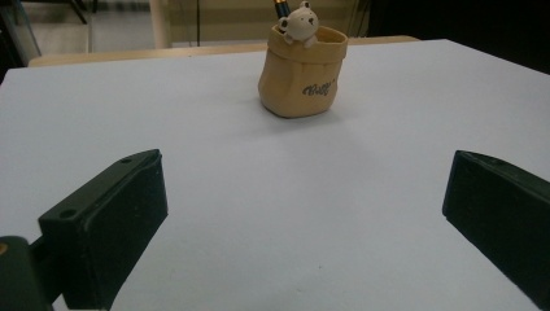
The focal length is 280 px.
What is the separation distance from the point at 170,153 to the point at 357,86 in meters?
0.265

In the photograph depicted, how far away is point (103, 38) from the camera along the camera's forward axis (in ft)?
7.981

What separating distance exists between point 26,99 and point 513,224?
36.6 cm

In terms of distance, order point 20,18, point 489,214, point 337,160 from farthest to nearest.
1. point 20,18
2. point 337,160
3. point 489,214

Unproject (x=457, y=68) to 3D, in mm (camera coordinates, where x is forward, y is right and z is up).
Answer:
(489, 319, 154)

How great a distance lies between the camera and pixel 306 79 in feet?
0.866

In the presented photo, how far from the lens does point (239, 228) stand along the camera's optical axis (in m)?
0.177

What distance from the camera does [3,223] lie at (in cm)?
16.2

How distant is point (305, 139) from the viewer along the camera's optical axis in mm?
264

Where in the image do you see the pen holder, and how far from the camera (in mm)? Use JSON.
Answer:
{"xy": [301, 71], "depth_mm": 260}

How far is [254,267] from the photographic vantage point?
158 mm

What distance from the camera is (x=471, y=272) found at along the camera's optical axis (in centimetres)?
17.0

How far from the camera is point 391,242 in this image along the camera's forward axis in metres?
0.181

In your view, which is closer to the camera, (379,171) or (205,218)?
(205,218)

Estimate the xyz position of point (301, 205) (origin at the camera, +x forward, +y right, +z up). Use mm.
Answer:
(198, 19, -35)

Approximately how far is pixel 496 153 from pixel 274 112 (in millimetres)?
229

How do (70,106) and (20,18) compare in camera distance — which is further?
(20,18)

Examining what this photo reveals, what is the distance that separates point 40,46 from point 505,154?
290.9cm
